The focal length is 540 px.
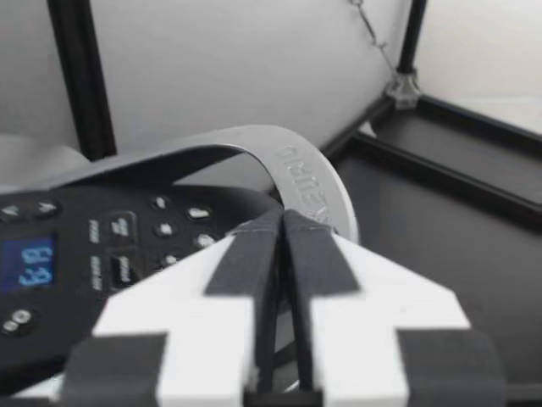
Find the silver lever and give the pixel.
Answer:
(296, 174)

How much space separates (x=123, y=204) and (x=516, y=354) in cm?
44.0

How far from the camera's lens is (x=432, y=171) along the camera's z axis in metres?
0.691

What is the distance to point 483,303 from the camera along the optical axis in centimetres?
55.5

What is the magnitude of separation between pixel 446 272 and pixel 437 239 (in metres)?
0.049

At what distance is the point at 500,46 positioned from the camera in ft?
2.466

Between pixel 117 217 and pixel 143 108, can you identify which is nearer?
pixel 117 217

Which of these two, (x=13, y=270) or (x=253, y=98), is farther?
(x=253, y=98)

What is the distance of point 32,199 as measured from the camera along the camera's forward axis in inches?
7.66

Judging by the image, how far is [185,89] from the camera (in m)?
0.436

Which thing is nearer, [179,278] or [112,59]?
[179,278]

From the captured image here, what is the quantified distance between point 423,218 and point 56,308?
53.2 cm

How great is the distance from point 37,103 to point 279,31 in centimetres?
23.5

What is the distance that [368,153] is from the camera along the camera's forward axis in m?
0.732

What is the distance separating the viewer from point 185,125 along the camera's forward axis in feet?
1.499

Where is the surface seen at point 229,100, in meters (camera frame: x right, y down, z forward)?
(-0.054, -0.091, 0.493)

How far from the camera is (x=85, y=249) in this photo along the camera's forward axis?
0.595 feet

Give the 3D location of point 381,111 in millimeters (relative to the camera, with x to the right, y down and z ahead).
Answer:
(131, -126, 764)
